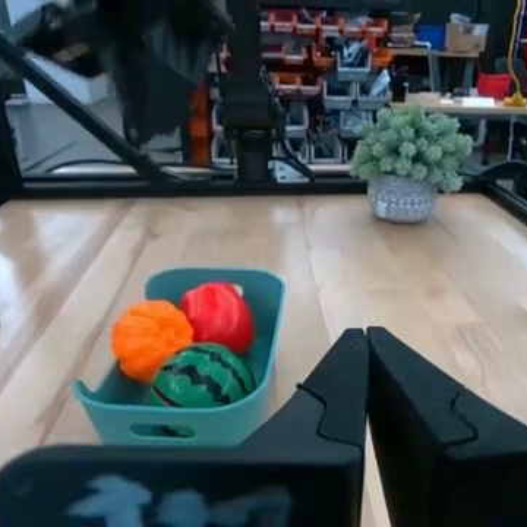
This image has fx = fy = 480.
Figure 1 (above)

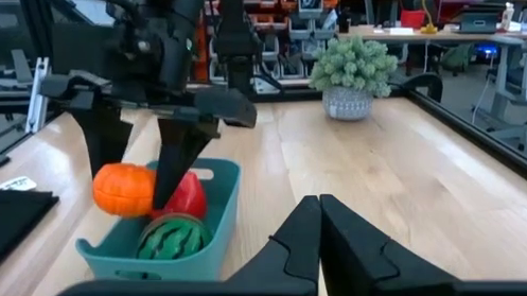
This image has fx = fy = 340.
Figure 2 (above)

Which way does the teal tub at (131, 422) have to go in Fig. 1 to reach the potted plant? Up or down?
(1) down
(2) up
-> 2
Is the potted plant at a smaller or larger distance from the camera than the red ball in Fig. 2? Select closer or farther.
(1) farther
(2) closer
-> 1
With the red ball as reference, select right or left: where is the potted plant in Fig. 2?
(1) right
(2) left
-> 1
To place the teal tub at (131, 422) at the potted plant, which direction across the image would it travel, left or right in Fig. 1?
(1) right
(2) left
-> 1
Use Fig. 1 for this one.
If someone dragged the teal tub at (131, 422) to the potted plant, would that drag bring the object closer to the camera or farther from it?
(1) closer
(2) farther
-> 2
